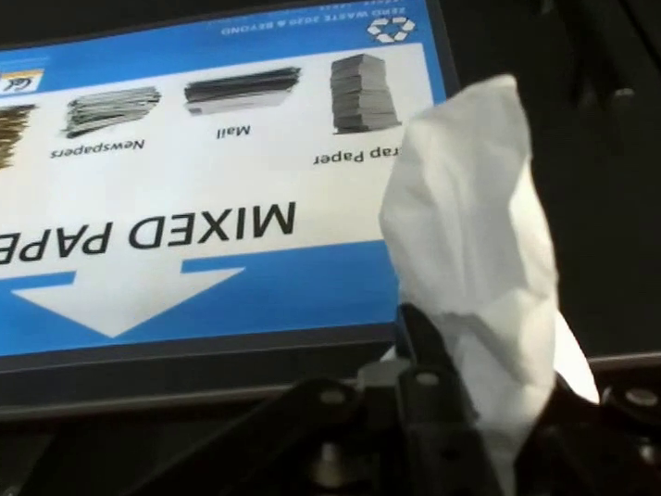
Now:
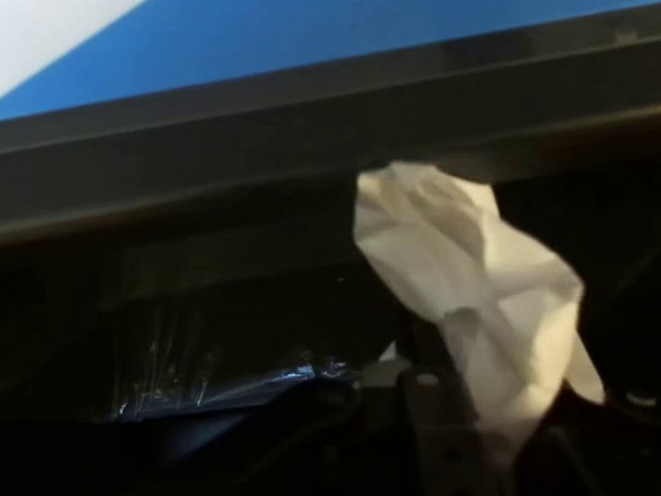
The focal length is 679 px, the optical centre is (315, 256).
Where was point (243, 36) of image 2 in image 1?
[258, 311]
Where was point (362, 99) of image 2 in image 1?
[316, 351]
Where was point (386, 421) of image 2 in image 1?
on the gripper
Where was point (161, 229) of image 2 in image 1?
[199, 413]
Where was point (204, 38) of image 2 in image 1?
[237, 310]
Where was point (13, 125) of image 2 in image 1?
[129, 347]
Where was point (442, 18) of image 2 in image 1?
[364, 312]
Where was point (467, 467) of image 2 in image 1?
on the gripper
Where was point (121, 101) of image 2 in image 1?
[189, 340]
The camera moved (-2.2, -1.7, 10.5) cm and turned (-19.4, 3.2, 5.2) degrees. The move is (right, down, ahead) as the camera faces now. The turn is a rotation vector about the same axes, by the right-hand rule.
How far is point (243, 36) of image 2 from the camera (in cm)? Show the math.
In image 1: (258, 311)
Lens distortion: small
Corrected for the turn = (258, 311) rotated by (19.4, -3.2, -5.2) degrees = (212, 84)
Parallax in y = 84 - 36 = 48 px
Pixels from centre = 84 - 256 = -172 px
Depth = (focal length · move down - pixels from centre · move ahead) / parallax = (679 · (-1.7) - (-172) · 10.5) / 48 = (-1154.3 - (-1806)) / 48 = 651.7 / 48 = 13.6 cm
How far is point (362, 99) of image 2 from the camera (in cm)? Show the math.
In image 1: (316, 351)
Lens distortion: small
Corrected for the turn = (316, 351) rotated by (19.4, -3.2, -5.2) degrees = (276, 120)
Parallax in x = 276 - 362 = -86 px
Pixels from centre = 276 - 315 = -39 px
Depth = (focal length · move right - pixels from centre · move ahead) / parallax = (679 · (-2.2) - (-39) · 10.5) / (-86) = (-1493.8 - (-409.5)) / (-86) = -1084.3 / (-86) = 12.6 cm
